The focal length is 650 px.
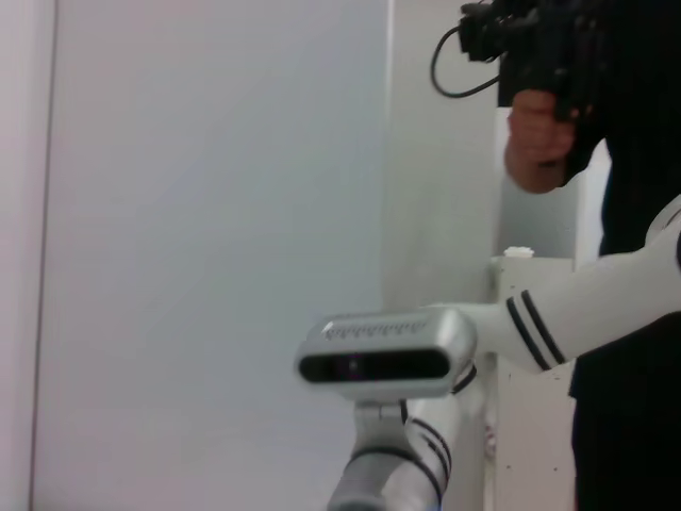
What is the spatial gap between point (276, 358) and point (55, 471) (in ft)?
0.94

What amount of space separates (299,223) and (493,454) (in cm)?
122.5

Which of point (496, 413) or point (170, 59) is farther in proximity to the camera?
point (496, 413)

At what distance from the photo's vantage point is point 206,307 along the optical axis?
2.442 feet

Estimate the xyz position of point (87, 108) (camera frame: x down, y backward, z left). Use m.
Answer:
(-0.176, -0.763, 0.287)

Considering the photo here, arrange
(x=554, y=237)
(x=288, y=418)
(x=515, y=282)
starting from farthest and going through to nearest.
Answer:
(x=554, y=237), (x=515, y=282), (x=288, y=418)

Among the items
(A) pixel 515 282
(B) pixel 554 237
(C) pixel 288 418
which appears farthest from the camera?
(B) pixel 554 237

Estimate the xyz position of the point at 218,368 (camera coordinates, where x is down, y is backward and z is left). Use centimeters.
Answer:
(12.6, -74.1, 13.1)

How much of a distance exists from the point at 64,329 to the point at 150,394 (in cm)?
12.6

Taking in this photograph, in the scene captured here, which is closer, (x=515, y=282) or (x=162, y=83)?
(x=162, y=83)

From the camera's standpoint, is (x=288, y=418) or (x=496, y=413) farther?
(x=496, y=413)

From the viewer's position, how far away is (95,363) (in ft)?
2.47

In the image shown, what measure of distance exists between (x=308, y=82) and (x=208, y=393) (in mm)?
373

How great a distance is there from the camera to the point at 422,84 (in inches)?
62.56

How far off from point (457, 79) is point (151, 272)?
113.1 cm

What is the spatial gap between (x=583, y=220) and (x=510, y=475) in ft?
3.23

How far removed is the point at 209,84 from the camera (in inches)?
29.63

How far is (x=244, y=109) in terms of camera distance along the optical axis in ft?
2.46

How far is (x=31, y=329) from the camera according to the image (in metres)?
0.74

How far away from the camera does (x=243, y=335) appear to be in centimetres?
74.0

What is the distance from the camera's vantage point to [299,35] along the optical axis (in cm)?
74.6

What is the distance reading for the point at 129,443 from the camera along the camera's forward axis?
0.75 metres

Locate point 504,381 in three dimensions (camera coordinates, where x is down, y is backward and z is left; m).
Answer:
(0.327, -1.722, -0.452)
